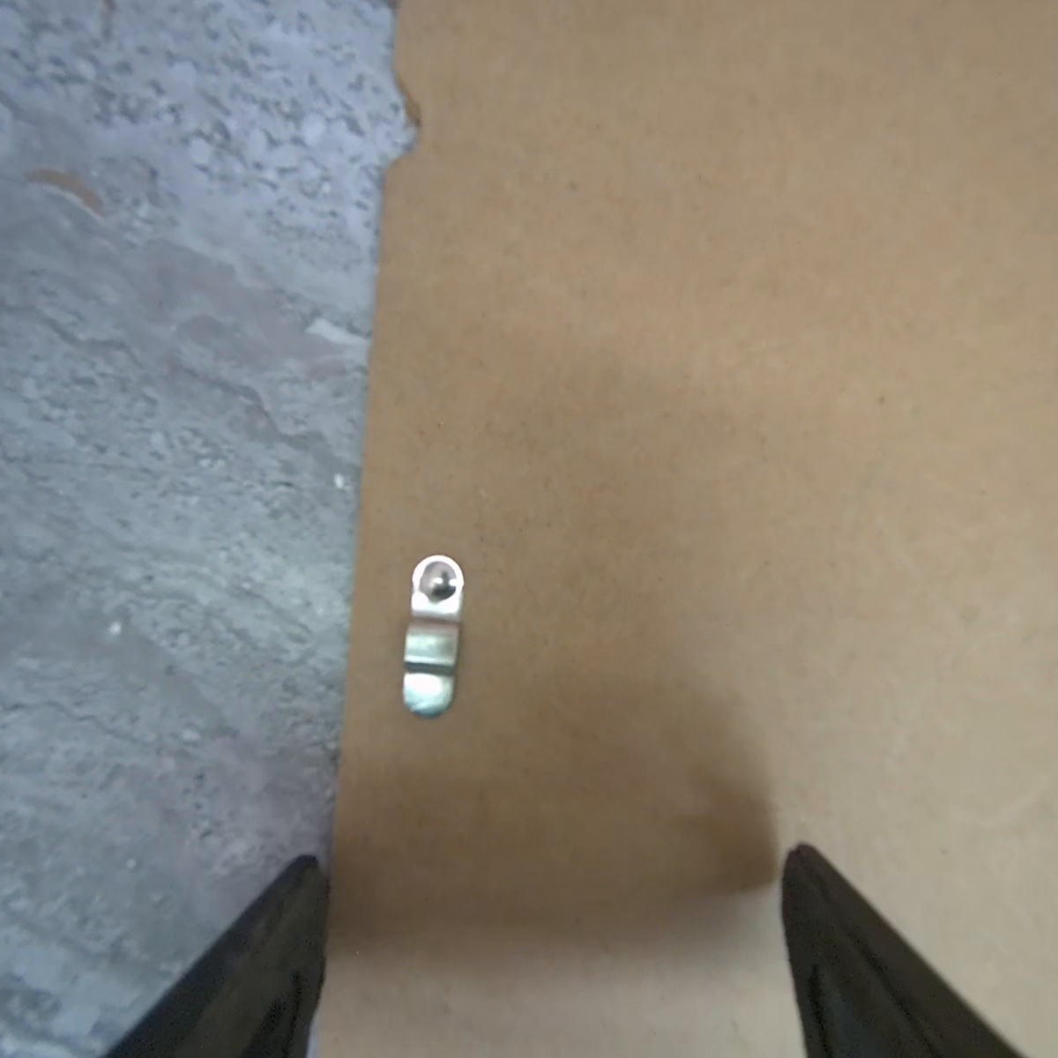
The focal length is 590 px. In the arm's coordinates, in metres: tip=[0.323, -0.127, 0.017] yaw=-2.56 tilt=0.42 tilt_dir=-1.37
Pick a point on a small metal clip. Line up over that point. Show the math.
Small metal clip: at (439, 582)
Where the gripper would land: (548, 881)
Offset right in the image ~ -0.017 m
Offset up in the image ~ 0.045 m
Image right, in the arm's axes = (cos(yaw), sin(yaw)) = (cos(-2.56), sin(-2.56)) = (-0.836, -0.549)
Image up, in the arm's axes = (-sin(yaw), cos(yaw)) = (0.549, -0.836)
Move = offset right * image right + offset up * image up = -0.017 * (-0.836, -0.549) + 0.045 * (0.549, -0.836) = (0.039, -0.028) m
New position = tip + move = (0.323, -0.127) + (0.039, -0.028) = (0.362, -0.155) m
Length of the move = sqrt(0.039**2 + (-0.028)**2) = 0.048 m
Lined up already (within 0.02 m)? 0.048 >= 0.02, so no
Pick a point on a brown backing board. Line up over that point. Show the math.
Brown backing board: at (891, 428)
Where the gripper would land: (548, 881)
Offset right in the image ~ 0.054 m
Offset up in the image ~ 0.067 m
Image right, in the arm's axes = (cos(yaw), sin(yaw)) = (cos(-2.56), sin(-2.56)) = (-0.836, -0.549)
Image up, in the arm's axes = (-sin(yaw), cos(yaw)) = (0.549, -0.836)
Move = offset right * image right + offset up * image up = 0.054 * (-0.836, -0.549) + 0.067 * (0.549, -0.836) = (-0.008, -0.086) m
New position = tip + move = (0.323, -0.127) + (-0.008, -0.086) = (0.315, -0.213) m
Length of the move = sqrt((-0.008)**2 + (-0.086)**2) = 0.086 m
Lined up already (within 0.02 m)? 0.086 >= 0.02, so no
